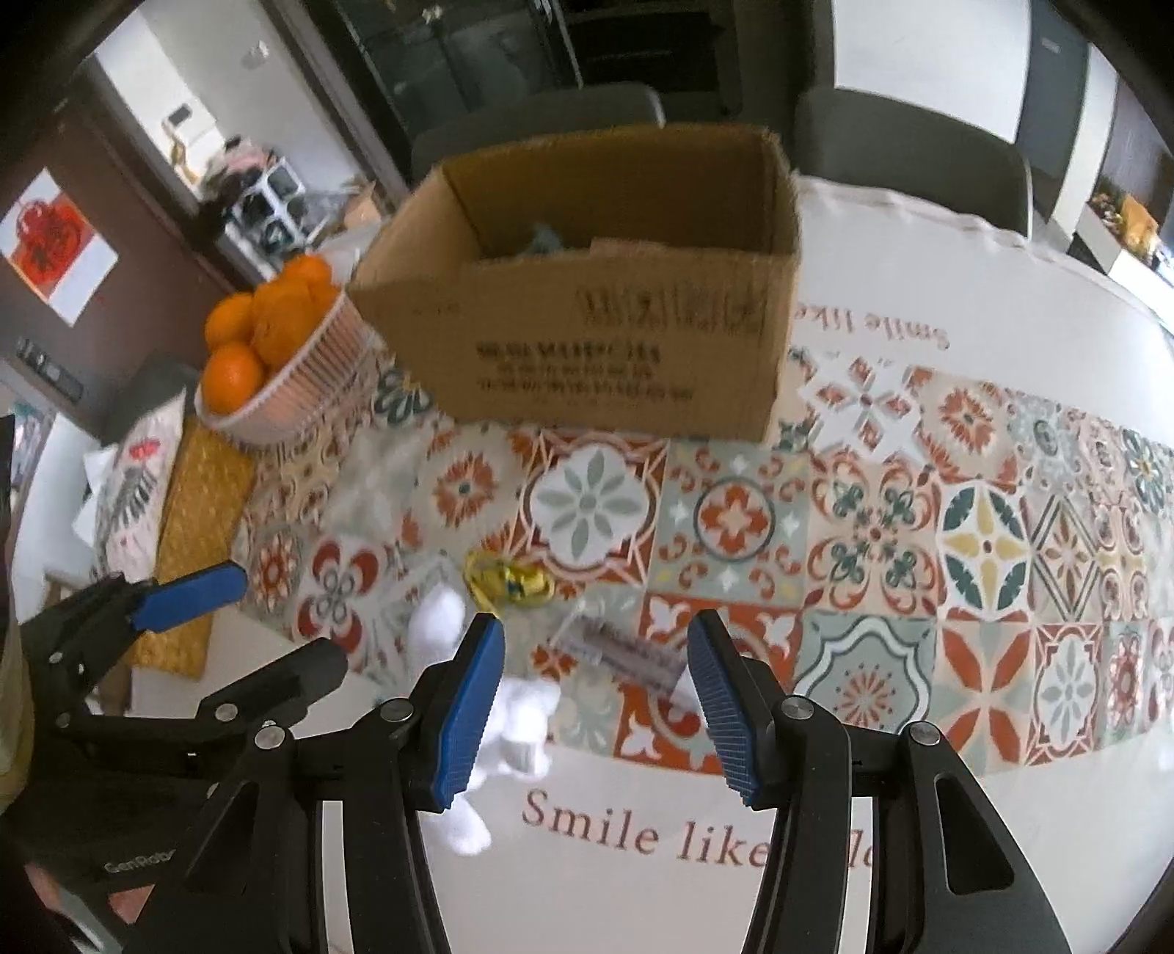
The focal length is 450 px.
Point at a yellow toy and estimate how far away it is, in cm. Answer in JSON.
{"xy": [509, 579], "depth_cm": 25.1}
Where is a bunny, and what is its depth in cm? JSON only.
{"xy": [513, 722], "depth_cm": 19.5}
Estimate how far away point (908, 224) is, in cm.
32.9
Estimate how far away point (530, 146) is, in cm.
22.8
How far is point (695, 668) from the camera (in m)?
0.110
